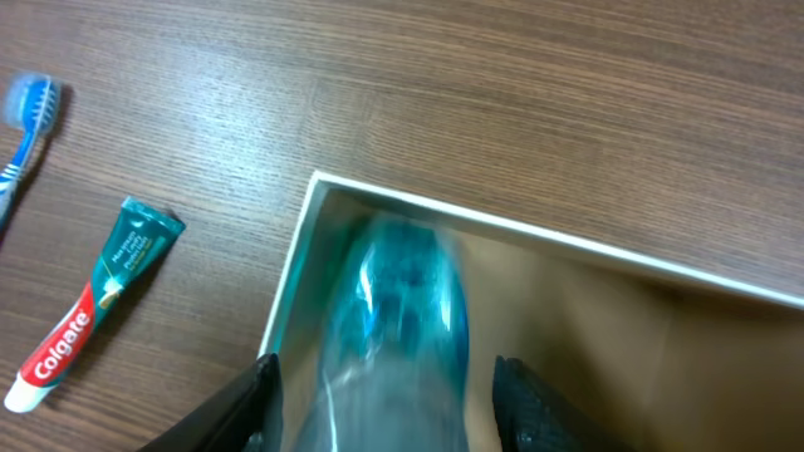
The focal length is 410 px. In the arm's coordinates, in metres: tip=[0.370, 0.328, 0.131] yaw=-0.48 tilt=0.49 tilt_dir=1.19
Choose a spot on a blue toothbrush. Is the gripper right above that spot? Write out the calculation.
Blue toothbrush: pixel (34, 89)
Spot straight below the gripper: (412, 299)
Gap right in the image ≈ -0.234 m
Gap up in the image ≈ 0.127 m
Image right, in the arm's axes = (cos(yaw), sin(yaw)) = (cos(-0.48), sin(-0.48)) = (0.887, -0.462)
Image up, in the arm's axes = (-sin(yaw), cos(yaw)) = (0.462, 0.887)
Move = gap right × image right + gap up × image up = -0.234 × (0.887, -0.462) + 0.127 × (0.462, 0.887) = (-0.149, 0.221) m
New position = tip + move = (0.370, 0.328) + (-0.149, 0.221) = (0.221, 0.549) m
Length of the move = √((-0.149)² + 0.221²) = 0.267 m
Lined up (within 0.02 m)? 0.267 ≥ 0.02, so no
